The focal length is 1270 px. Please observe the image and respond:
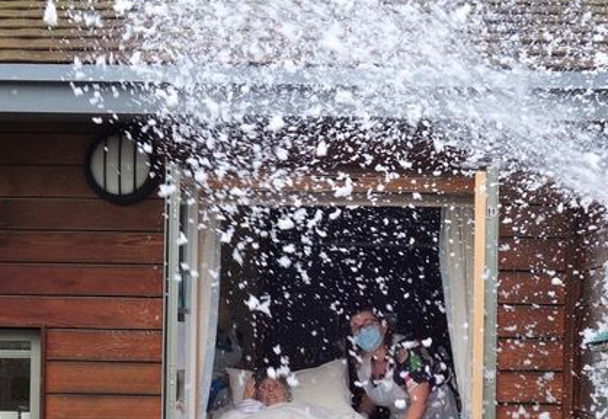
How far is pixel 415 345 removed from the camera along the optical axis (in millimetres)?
7763

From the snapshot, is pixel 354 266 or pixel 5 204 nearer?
pixel 5 204

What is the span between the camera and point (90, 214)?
6.28 m

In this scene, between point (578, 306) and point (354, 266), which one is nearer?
point (578, 306)

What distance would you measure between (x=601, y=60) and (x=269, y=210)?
7.99 ft

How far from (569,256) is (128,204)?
219 cm

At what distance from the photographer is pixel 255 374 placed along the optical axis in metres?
7.96

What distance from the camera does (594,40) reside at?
18.2ft

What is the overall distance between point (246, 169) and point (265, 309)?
2618mm

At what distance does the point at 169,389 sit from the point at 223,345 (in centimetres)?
173

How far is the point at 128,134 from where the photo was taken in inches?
240

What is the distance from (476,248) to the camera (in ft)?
18.2

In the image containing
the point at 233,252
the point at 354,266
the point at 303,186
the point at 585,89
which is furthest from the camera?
the point at 354,266

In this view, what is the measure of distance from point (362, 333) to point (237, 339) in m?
0.94

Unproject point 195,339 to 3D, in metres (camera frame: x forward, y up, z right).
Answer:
(6.48, -0.66, -0.55)

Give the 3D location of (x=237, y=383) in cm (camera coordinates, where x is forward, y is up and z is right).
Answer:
(758, -104, -40)

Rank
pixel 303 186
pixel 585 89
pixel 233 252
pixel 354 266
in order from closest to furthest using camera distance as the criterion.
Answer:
pixel 585 89, pixel 303 186, pixel 233 252, pixel 354 266

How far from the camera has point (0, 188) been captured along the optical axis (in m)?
6.32

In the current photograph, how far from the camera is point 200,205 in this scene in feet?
20.9

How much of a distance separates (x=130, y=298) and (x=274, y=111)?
145cm

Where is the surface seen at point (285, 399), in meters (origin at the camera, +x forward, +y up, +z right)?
(7.63, -1.14, -0.11)

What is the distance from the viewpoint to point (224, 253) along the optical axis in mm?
7198

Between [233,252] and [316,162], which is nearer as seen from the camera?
[316,162]
